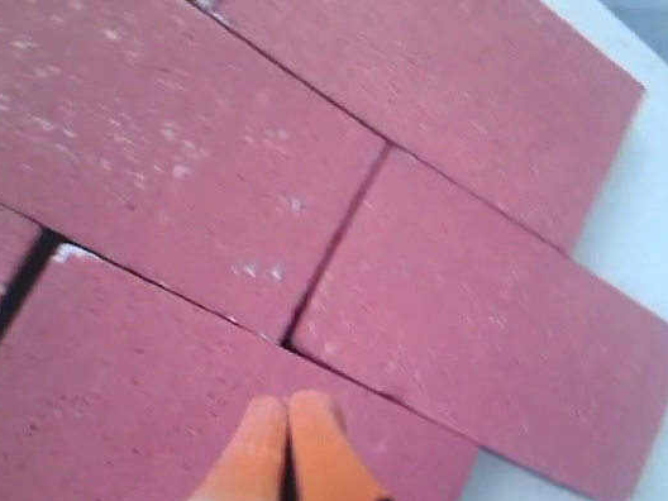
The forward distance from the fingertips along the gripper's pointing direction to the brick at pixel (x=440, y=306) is 7.2 inches.
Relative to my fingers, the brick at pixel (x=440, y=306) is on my right.
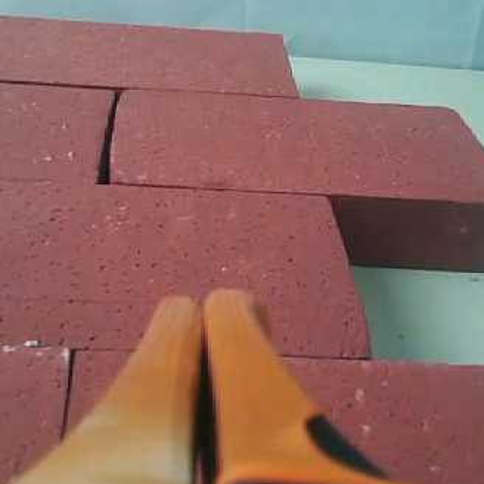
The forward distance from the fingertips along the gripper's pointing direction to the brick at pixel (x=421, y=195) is 10.5 inches.
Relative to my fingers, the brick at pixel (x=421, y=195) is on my right.
